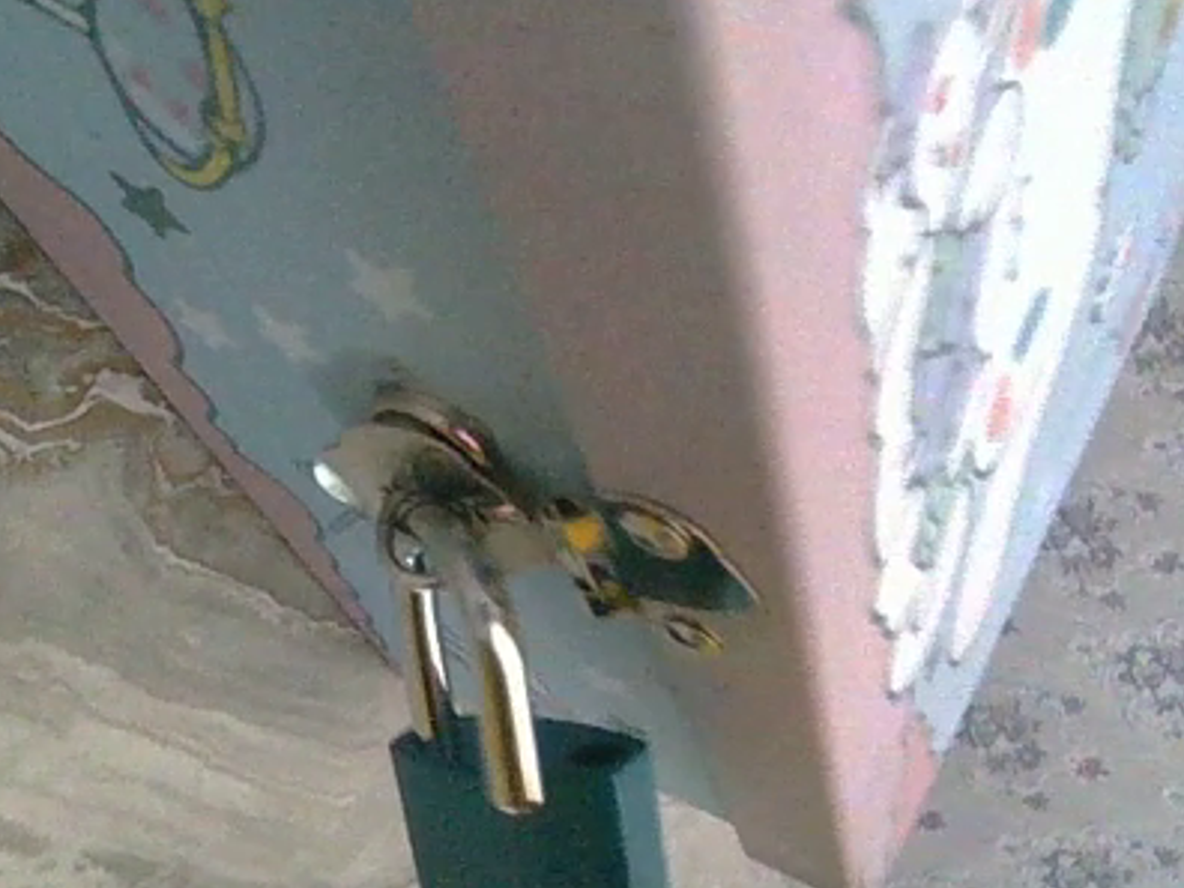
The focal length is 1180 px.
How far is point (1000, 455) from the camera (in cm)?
11.9
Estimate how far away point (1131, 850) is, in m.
0.609
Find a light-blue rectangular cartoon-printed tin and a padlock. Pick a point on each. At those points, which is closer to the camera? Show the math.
Light-blue rectangular cartoon-printed tin: pixel (817, 124), depth: about 5.6 cm
Padlock: pixel (533, 823), depth: about 10.0 cm
Compare the depths: 5.6 < 10.0
Answer: light-blue rectangular cartoon-printed tin
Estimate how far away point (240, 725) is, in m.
0.154
